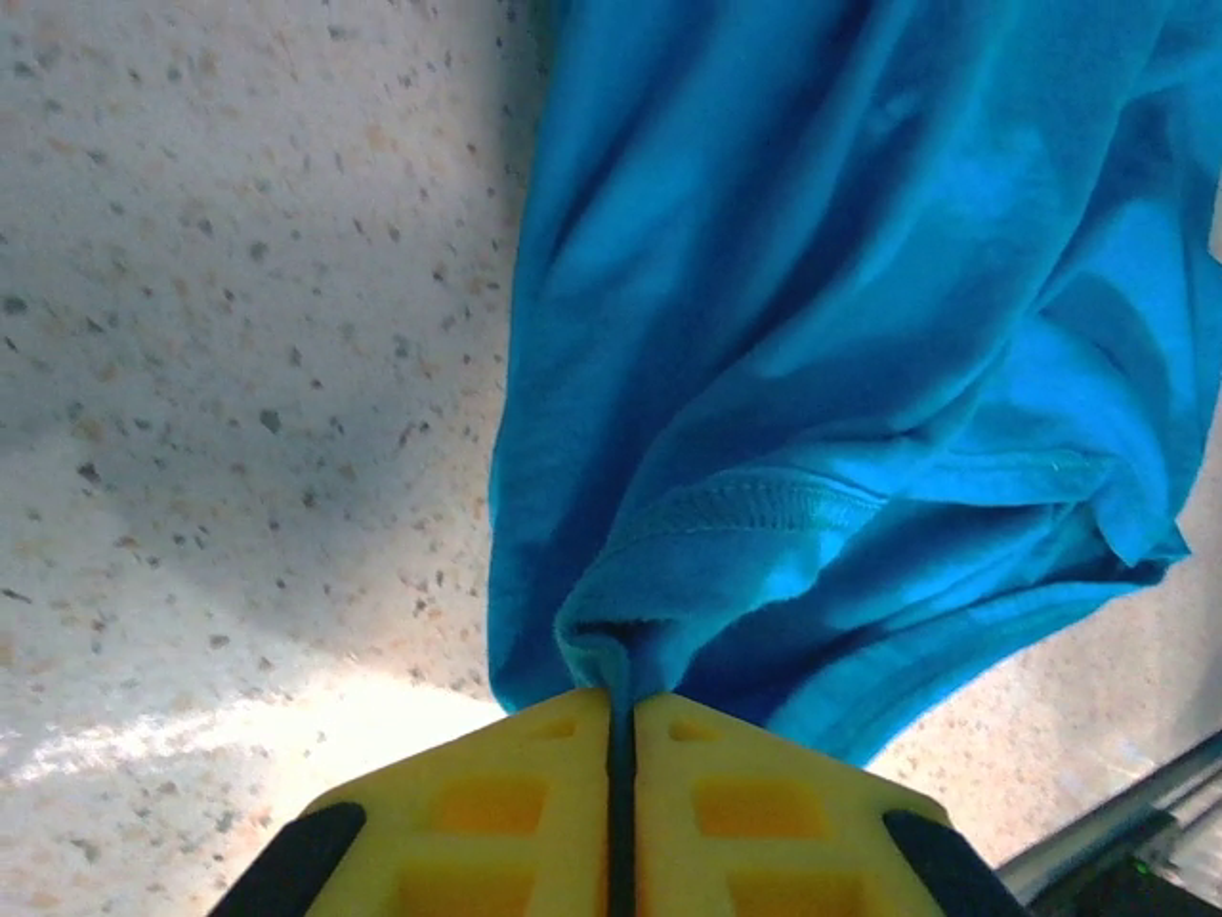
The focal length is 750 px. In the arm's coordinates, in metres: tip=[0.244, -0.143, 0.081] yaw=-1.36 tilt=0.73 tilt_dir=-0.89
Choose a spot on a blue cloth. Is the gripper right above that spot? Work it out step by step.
Blue cloth: at (867, 325)
Where the gripper would land: (403, 582)
Gap right in the picture ≈ 0.089 m
Gap up in the picture ≈ 0.051 m
Picture right, in the arm's axes = (cos(yaw), sin(yaw)) = (cos(-1.36), sin(-1.36)) = (0.209, -0.978)
Picture up, in the arm's axes = (-sin(yaw), cos(yaw)) = (0.978, 0.209)
Move = gap right × picture right + gap up × picture up = 0.089 × (0.209, -0.978) + 0.051 × (0.978, 0.209) = (0.068, -0.076) m
Goal = tip + move = (0.244, -0.143) + (0.068, -0.076) = (0.312, -0.219) m
Length of the move = √(0.068² + (-0.076)²) = 0.102 m
Lined up (within 0.02 m)? 0.102 ≥ 0.02, so no
